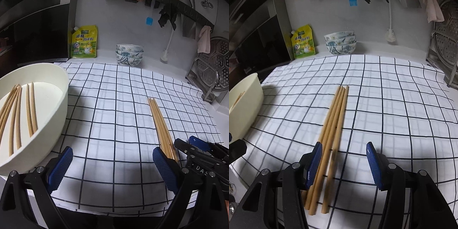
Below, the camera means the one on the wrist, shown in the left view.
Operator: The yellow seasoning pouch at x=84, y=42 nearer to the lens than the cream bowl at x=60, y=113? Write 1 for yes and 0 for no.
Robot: 0
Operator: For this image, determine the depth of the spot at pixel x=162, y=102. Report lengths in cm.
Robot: I'd say 30.1 centimeters.
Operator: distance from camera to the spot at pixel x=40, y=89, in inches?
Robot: Maybe 9.0 inches.
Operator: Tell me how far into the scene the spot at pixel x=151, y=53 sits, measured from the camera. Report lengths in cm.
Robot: Approximately 47.2 centimeters.
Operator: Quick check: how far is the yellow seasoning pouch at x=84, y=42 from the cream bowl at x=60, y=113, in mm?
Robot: I'd say 451 millimeters.
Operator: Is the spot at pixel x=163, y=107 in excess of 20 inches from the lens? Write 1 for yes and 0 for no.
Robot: 0
